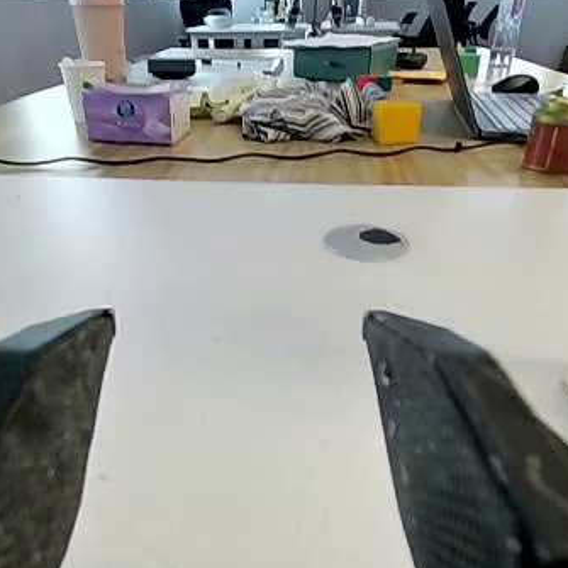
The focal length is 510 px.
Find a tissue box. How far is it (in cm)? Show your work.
Position in the image: (148, 116)
Endpoints: (85, 115), (189, 115)
Size in the image = 189 - 85 = 104 px
Actual size ≈ 14.0 cm
Depth = focal length × actual size / size in the image = 510 × 14.0 / 104 = 68.7 cm
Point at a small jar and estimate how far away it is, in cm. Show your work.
Position in the image: (562, 121)
Endpoints: (548, 172), (566, 98)
Size in the image = √((566 - 548)² + (172 - 98)²) = 76 px
Actual size ≈ 7.3 cm
Depth = focal length × actual size / size in the image = 510 × 7.3 / 76 = 49.0 cm
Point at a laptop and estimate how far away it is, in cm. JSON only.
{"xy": [490, 116], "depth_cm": 72.1}
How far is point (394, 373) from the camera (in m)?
0.084
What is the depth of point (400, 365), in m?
0.081
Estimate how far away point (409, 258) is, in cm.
33.6
